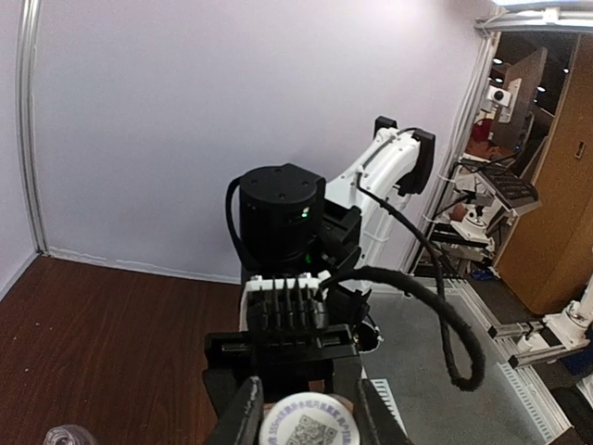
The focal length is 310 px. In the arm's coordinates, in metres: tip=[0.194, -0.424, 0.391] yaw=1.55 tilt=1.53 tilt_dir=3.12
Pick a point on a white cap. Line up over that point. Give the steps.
White cap: at (308, 424)
Where the gripper would land: below the image
Gap right in the image ≈ -0.002 m
Gap up in the image ≈ -0.015 m, ignoring height (the point only appears above the landing spot because of the viewpoint)
Image right, in the arm's axes = (cos(yaw), sin(yaw)) = (cos(1.55), sin(1.55)) = (0.021, 1.000)
Image up, in the arm's axes = (-sin(yaw), cos(yaw)) = (-1.000, 0.021)
Move = gap right × image right + gap up × image up = -0.002 × (0.021, 1.000) + (-0.015) × (-1.000, 0.021) = (0.015, -0.002) m
Goal = tip + move = (0.194, -0.424) + (0.015, -0.002) = (0.209, -0.426) m
Distance to move = √(0.015² + (-0.002)²) = 0.015 m
Already lined up (within 0.02 m)? 0.015 < 0.02, so yes
